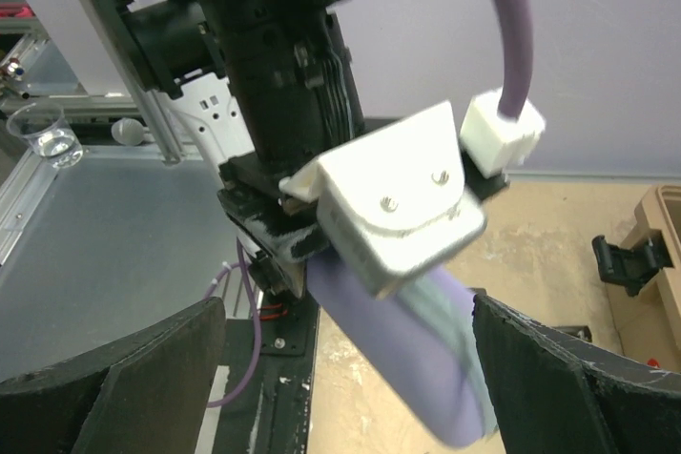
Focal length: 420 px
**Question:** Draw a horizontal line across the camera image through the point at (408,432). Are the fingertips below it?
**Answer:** no

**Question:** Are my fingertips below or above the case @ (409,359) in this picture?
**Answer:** above

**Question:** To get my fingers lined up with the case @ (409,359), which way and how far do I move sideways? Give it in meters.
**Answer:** right 0.026 meters

